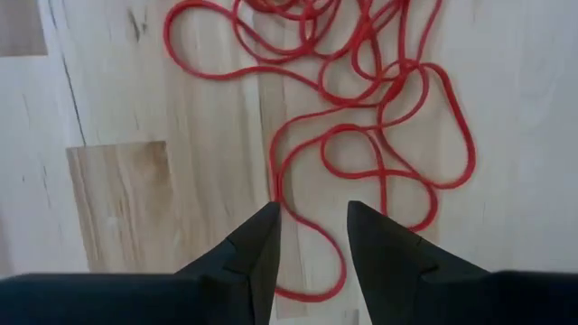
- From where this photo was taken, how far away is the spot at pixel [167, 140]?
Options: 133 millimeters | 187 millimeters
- 133 millimeters
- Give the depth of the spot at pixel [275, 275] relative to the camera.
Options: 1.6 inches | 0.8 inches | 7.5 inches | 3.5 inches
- 3.5 inches
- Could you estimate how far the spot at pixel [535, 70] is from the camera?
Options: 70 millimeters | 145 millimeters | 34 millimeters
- 145 millimeters
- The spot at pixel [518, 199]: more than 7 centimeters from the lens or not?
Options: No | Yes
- Yes
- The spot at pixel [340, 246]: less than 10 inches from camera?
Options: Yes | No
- Yes
